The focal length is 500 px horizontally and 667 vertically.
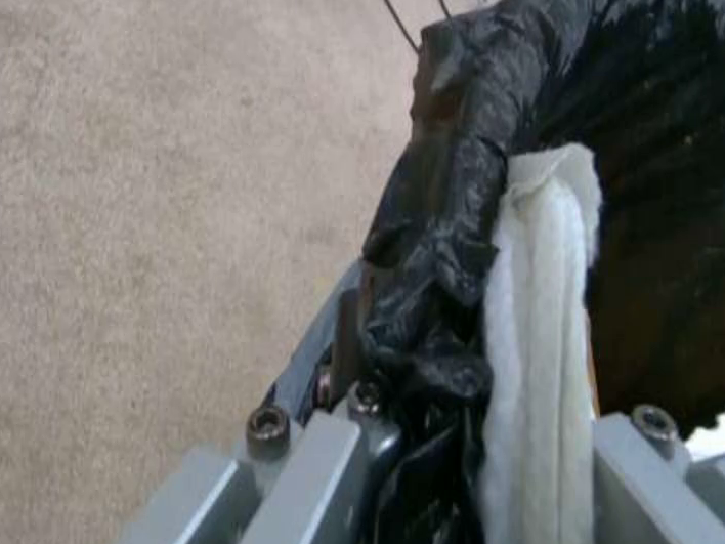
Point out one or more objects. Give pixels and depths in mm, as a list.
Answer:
- black bag [687,172]: 184 mm

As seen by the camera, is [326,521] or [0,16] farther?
[0,16]

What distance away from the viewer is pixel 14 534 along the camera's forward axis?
37.5 centimetres

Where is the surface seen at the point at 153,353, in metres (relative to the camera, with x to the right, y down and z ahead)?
(-0.203, 0.060, 0.490)

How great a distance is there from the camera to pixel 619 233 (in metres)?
0.207

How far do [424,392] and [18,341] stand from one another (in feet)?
1.491

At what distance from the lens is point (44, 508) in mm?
390

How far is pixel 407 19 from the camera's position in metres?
1.118

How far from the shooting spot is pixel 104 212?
1.722 feet

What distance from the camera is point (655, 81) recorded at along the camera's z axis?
0.156 metres

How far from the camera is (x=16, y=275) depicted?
0.452m

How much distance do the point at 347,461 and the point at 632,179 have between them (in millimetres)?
160

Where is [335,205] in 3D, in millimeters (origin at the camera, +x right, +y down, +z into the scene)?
(-37, -72, 726)

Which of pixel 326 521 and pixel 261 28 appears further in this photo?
pixel 261 28

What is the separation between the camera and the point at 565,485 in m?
0.084

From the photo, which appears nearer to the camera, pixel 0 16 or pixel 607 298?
pixel 607 298

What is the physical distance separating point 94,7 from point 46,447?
42.7cm

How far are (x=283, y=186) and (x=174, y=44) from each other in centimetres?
20.6
